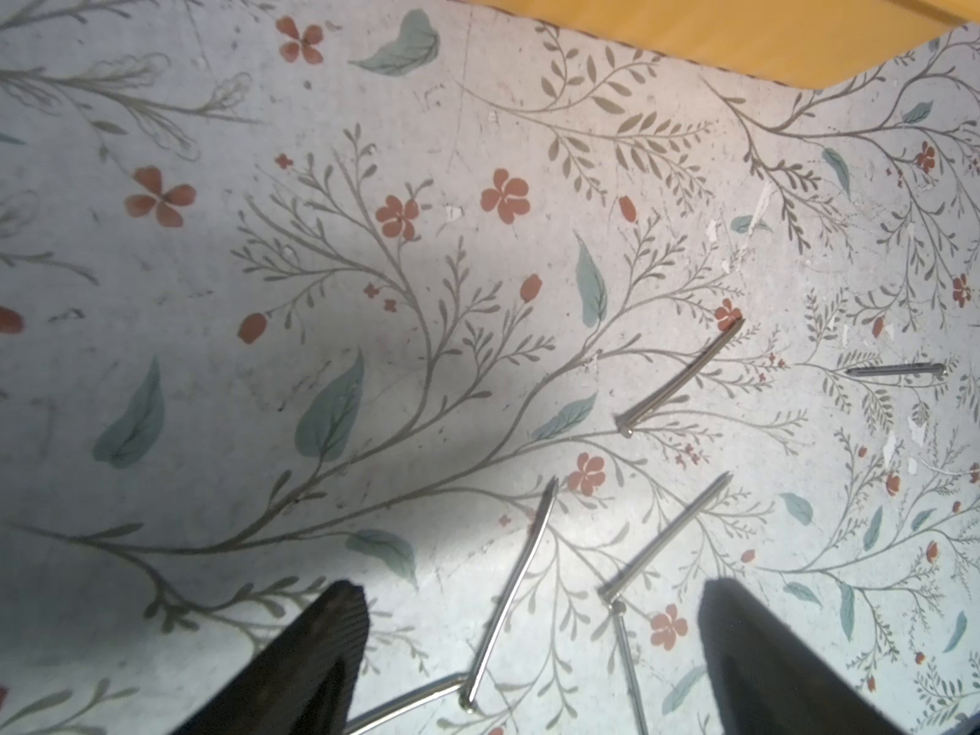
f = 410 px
Query: What's the approach distance from the fingertips to the yellow plastic tub at (x=808, y=44)?
Result: 11 centimetres
Query: Are my fingertips within 4.9 centimetres of the nail at (x=653, y=402)? (yes/no)
Result: No
Query: Tell me whether the yellow plastic tub at (x=808, y=44) is left or right of the end effector.
Result: Right
Query: Gripper vs the yellow plastic tub at (x=808, y=44) in the camera picture: move up or move down to point straight at it?
Result: Up
